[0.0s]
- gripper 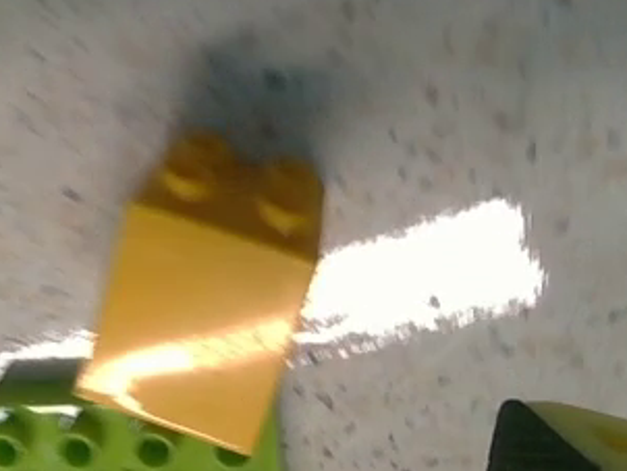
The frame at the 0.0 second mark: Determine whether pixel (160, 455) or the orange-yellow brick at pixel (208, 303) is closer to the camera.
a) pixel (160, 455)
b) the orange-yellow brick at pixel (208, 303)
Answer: b)
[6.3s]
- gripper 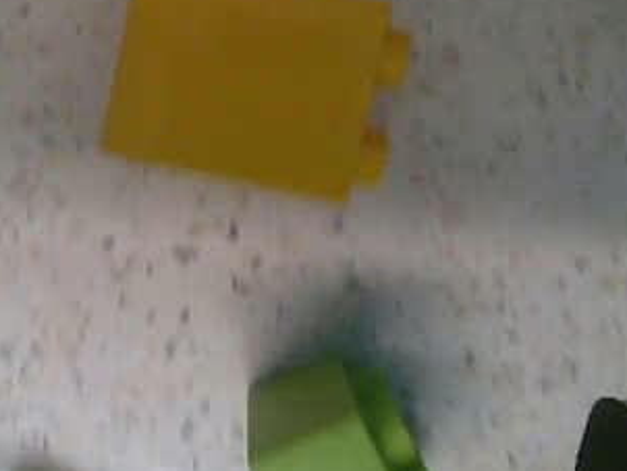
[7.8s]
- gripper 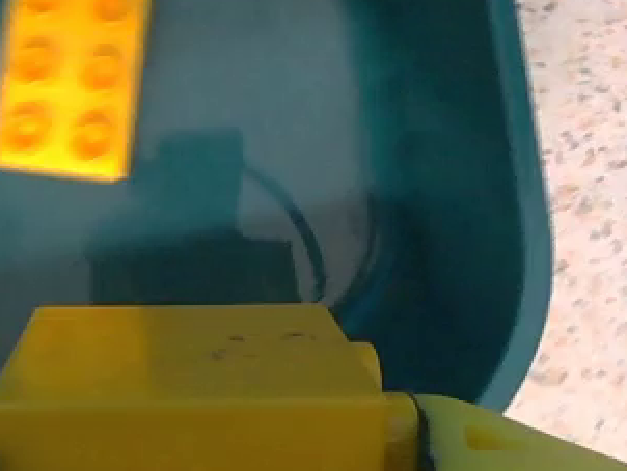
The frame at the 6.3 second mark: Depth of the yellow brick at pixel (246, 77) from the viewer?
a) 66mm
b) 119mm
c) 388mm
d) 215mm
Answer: b)
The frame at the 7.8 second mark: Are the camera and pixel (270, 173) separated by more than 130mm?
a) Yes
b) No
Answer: a)
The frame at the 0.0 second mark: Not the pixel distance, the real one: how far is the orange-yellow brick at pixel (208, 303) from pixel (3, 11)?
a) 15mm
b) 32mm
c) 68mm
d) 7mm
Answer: c)
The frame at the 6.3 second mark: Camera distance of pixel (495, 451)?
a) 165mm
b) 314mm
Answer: a)
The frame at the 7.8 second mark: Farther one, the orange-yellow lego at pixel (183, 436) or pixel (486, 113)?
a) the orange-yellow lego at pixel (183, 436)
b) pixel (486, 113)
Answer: b)
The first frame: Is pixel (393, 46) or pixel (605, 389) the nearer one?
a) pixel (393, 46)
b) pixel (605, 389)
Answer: a)
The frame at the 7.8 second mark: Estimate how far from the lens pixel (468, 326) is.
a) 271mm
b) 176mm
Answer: b)
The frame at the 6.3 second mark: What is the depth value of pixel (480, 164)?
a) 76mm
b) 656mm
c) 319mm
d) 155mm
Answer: d)
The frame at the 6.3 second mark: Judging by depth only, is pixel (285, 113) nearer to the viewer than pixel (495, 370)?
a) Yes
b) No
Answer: a)
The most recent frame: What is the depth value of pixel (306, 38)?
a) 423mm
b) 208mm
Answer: b)
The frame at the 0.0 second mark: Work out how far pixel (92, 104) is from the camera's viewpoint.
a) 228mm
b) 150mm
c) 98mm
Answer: b)
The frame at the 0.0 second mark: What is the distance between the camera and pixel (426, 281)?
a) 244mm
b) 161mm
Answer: b)
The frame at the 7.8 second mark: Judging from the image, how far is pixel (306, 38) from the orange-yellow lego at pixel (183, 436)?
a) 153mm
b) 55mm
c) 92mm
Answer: a)
